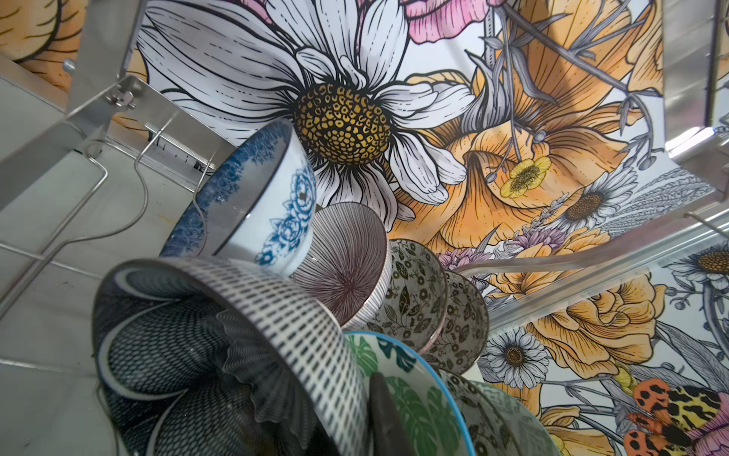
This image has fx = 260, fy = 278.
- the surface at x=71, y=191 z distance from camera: 16.9 cm
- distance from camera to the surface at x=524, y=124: 30.5 cm
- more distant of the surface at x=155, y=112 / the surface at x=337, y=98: the surface at x=337, y=98
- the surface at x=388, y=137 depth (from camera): 29.0 cm
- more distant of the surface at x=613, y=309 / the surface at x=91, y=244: the surface at x=613, y=309
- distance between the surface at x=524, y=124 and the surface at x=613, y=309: 44.8 cm
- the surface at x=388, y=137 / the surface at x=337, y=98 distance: 6.8 cm
